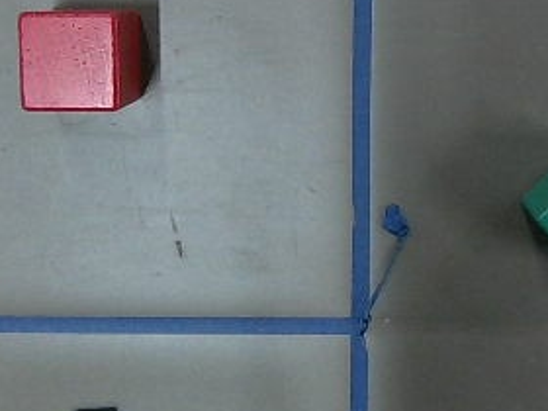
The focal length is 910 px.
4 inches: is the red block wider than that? no
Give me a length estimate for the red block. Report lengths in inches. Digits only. 2.6
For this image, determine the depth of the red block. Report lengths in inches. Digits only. 17.5
